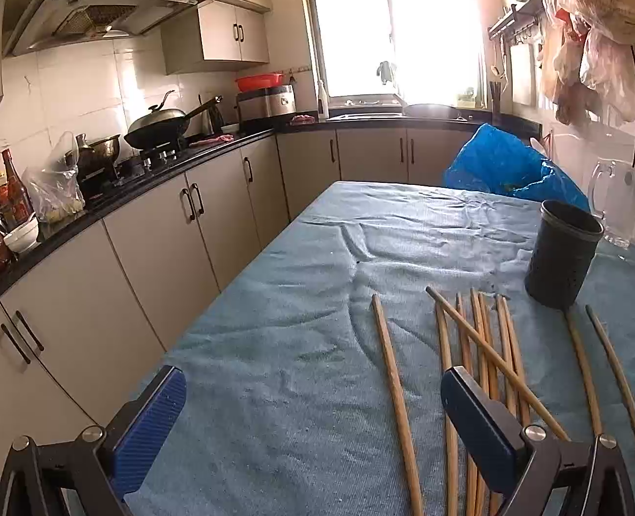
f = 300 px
At what distance from the camera does the spot at (x=396, y=88) appear? Tell me briefly.
The distance between the lens and the spot at (x=396, y=88) is 1564 millimetres.
The spot at (x=396, y=88) to the spot at (x=450, y=312), how far? Tell me briefly.
distance from the spot at (x=396, y=88) to the spot at (x=450, y=312) is roughly 1730 millimetres
So how far is the spot at (x=502, y=440) from the spot at (x=333, y=255)? Tell me briefly.
The 3D distance between the spot at (x=502, y=440) and the spot at (x=333, y=255) comes to 337 millimetres.
From where the camera sits, does the spot at (x=502, y=440) lie nearer than the spot at (x=269, y=401)?
yes
